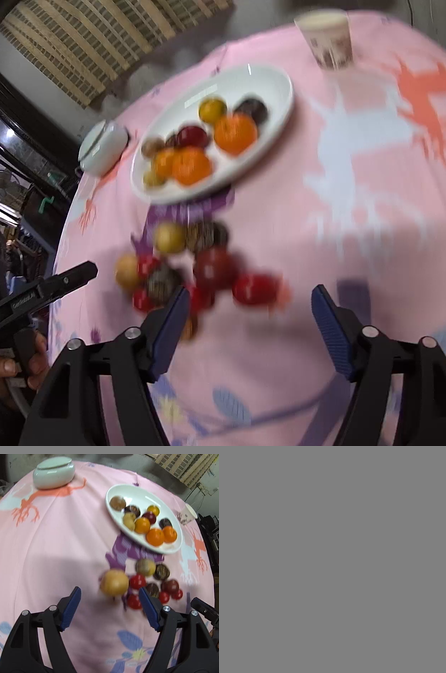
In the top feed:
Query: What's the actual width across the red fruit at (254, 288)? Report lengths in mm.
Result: approx. 25 millimetres
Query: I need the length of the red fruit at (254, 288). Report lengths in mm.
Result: approx. 37 millimetres
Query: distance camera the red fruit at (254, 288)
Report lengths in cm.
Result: approx. 15.4 centimetres
